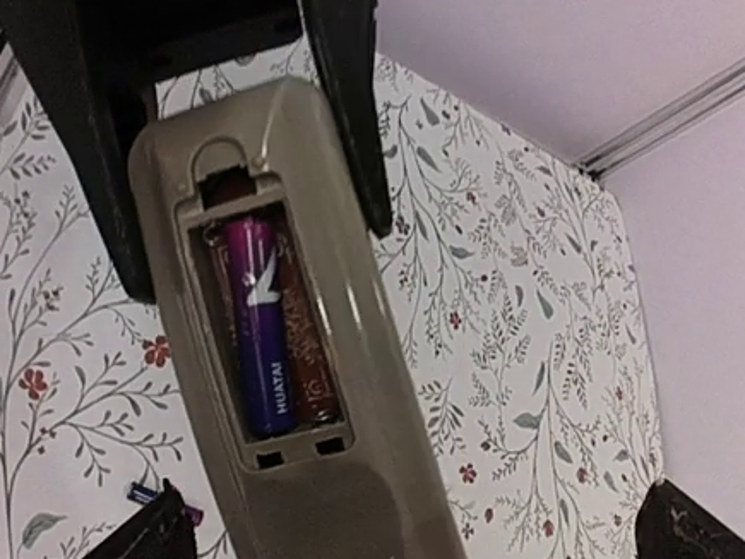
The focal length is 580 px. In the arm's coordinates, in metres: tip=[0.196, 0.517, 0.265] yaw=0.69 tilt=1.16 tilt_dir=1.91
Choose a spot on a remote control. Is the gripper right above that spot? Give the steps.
Remote control: pixel (305, 434)
Spot straight below the gripper: (376, 525)
Gap right in the picture ≈ -0.013 m
Gap up in the picture ≈ 0.017 m
Picture right, in the arm's axes = (cos(yaw), sin(yaw)) = (cos(0.69), sin(0.69)) = (0.771, 0.637)
Picture up, in the arm's axes = (-sin(yaw), cos(yaw)) = (-0.637, 0.771)
Move = gap right · picture right + gap up · picture up = -0.013 · (0.771, 0.637) + 0.017 · (-0.637, 0.771) = (-0.021, 0.005) m
Goal = tip + move = (0.196, 0.517) + (-0.021, 0.005) = (0.175, 0.522) m
Distance to move = √((-0.021)² + 0.005²) = 0.022 m
Lined up (within 0.02 m)? 0.022 ≥ 0.02, so no
